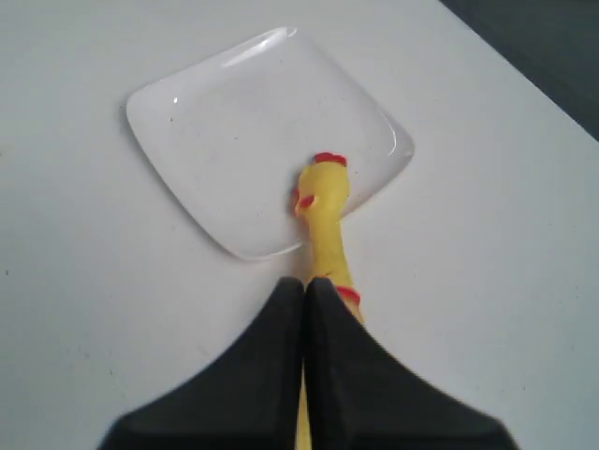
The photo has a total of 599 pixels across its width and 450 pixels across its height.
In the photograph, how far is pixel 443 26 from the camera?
596 millimetres

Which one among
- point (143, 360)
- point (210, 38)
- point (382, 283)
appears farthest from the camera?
point (210, 38)

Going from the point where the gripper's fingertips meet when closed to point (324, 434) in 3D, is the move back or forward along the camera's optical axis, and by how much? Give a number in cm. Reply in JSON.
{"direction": "back", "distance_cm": 5.8}

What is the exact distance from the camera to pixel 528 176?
1.648 ft

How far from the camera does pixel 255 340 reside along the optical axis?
83mm

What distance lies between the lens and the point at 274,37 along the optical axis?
21.79 inches

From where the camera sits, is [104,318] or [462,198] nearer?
[104,318]

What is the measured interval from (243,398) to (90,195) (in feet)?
1.39

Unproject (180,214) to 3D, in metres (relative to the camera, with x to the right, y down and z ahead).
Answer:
(-0.113, 0.007, 0.440)

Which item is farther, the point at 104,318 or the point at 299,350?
the point at 104,318

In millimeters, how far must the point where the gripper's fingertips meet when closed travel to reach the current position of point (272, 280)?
301

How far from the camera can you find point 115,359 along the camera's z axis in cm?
37.6

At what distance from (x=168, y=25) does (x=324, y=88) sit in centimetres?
19.9

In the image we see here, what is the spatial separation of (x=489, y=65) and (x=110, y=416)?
21.63 inches

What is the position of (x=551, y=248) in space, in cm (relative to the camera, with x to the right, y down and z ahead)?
(25.3, 4.2, 46.5)

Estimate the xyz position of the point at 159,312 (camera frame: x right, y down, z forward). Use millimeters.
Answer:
(-119, 90, 396)

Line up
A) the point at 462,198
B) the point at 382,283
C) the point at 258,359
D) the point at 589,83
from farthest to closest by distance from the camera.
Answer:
the point at 589,83
the point at 462,198
the point at 382,283
the point at 258,359

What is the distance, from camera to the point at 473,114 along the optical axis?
0.53 m

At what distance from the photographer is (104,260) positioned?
16.20 inches

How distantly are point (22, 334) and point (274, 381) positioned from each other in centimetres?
38.6

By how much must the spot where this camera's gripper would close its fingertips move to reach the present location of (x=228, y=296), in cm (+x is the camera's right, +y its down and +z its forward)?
(-6.3, 4.6, 28.7)

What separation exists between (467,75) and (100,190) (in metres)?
0.43

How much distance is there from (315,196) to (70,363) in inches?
9.72

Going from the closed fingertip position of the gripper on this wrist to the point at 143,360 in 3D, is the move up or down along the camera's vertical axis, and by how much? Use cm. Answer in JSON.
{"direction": "down", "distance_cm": 9.1}

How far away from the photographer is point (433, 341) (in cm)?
41.1

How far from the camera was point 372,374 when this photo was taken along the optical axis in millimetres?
72

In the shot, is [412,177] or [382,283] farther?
[412,177]
